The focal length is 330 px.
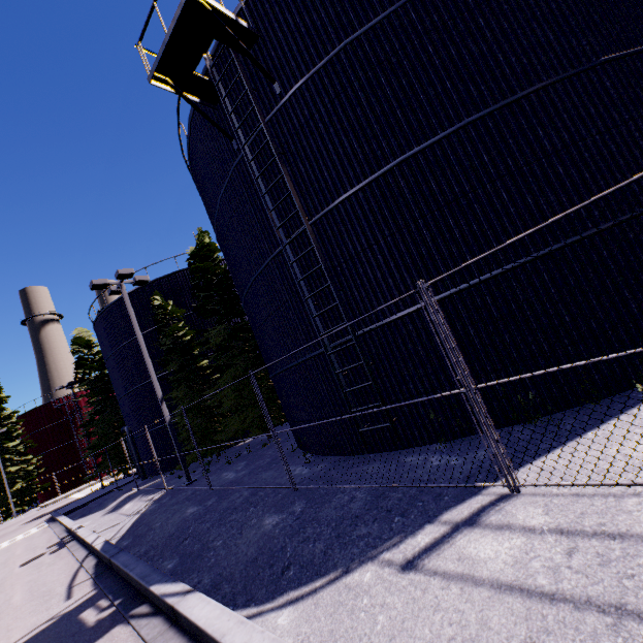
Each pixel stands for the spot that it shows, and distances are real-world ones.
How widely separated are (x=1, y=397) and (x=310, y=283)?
53712mm

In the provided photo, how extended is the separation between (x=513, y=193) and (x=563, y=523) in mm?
5766

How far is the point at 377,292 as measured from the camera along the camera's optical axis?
7711 millimetres

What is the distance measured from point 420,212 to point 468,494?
214 inches

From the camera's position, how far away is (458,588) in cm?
352

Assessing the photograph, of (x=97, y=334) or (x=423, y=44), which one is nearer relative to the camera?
(x=423, y=44)

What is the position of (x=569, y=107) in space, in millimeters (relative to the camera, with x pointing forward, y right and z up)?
(6562, 4923, 4249)

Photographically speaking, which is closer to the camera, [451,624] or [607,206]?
[451,624]

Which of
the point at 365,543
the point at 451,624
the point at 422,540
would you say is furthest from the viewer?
the point at 365,543

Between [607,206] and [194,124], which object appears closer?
[607,206]

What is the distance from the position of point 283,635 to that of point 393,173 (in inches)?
321

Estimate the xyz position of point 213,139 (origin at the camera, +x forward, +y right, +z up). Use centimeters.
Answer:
(1072, -350, 586)

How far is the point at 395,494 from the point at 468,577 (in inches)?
87.6

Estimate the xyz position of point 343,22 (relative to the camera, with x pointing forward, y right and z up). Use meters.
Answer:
(7.65, 0.50, 6.89)

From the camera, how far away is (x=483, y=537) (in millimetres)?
3973

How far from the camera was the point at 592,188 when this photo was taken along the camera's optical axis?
635cm

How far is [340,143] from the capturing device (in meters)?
7.85

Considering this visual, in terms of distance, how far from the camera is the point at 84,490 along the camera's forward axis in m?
37.0

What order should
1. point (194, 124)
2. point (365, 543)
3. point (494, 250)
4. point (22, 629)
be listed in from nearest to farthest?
point (494, 250) → point (365, 543) → point (22, 629) → point (194, 124)

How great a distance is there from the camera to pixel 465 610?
3.27 metres

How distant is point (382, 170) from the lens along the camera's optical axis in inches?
291

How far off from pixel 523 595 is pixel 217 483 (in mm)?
11566

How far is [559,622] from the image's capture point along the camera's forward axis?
2.77m
